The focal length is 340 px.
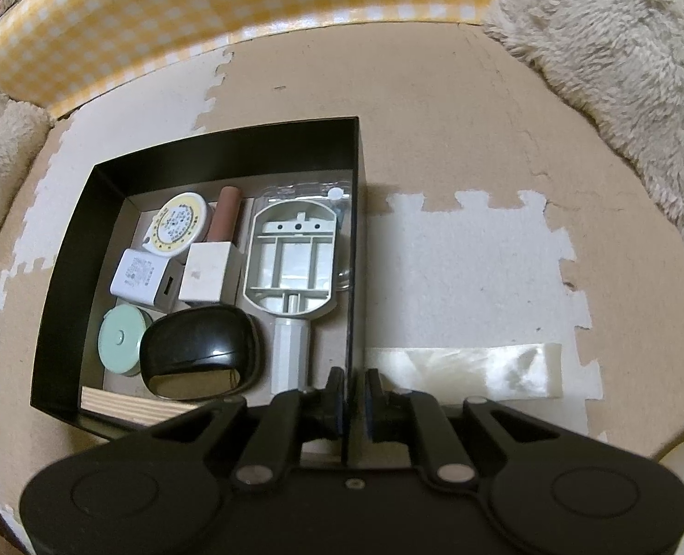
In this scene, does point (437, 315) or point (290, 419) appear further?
point (437, 315)

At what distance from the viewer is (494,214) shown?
0.698 ft

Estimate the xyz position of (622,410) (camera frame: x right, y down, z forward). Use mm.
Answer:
(177, 83, 150)

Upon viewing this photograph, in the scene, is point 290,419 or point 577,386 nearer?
point 290,419

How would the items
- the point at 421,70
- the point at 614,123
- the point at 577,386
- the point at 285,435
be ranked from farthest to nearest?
the point at 421,70 → the point at 614,123 → the point at 577,386 → the point at 285,435

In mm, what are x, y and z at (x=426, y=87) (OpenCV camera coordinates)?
(74, -173, 270)

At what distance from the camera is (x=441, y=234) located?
0.211 m

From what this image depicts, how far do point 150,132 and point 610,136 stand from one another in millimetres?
449

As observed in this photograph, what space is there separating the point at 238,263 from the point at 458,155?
0.571ft

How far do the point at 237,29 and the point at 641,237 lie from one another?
0.488 meters

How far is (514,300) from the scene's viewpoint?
0.620ft

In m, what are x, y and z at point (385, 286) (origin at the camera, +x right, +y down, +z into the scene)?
(0.026, 0.006, 0.203)

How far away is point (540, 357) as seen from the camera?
16.4 cm

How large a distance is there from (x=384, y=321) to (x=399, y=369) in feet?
0.097

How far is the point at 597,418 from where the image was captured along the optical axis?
153 millimetres

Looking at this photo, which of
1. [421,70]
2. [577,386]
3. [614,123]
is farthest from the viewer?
[421,70]

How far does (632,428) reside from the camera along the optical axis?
14.4 cm

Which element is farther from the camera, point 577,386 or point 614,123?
point 614,123

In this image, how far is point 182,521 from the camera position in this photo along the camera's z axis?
0.038 meters

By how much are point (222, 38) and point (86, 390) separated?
422 mm

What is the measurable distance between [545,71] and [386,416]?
35.4 centimetres

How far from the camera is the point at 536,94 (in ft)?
0.841

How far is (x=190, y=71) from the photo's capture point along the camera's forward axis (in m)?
0.342
